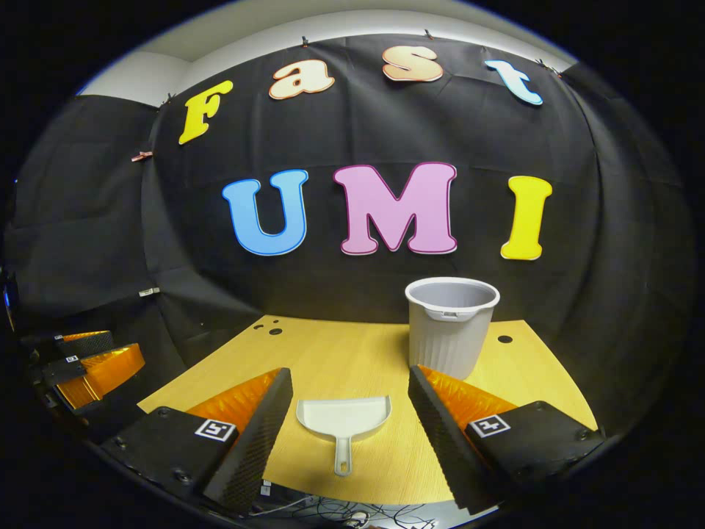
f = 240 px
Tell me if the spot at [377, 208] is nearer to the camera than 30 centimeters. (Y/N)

N.

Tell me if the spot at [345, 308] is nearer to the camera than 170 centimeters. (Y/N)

Y.

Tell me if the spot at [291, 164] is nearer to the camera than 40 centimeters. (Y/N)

N.

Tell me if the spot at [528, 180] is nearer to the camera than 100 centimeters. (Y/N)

Y.

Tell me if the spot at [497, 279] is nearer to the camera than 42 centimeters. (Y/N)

N.

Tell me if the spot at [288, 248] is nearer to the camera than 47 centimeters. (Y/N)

N.

